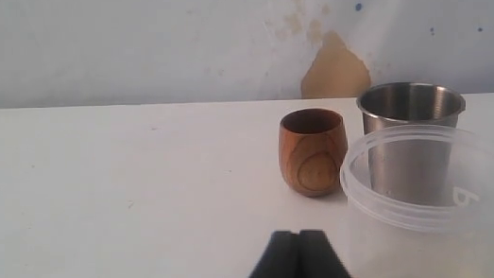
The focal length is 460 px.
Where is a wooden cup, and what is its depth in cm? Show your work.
Pixel: (314, 146)
Edges: (313, 109), (313, 196)
Apparent size = 196 − 109 = 87 px
Physical size ≈ 9.2 cm
Depth = focal length × physical size ÷ apparent size = 460 × 9.2 ÷ 87 = 48.6 cm
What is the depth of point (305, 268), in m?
0.095
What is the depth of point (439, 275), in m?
0.232
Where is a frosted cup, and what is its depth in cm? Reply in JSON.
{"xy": [425, 261], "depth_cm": 23.0}
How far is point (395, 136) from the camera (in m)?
0.309
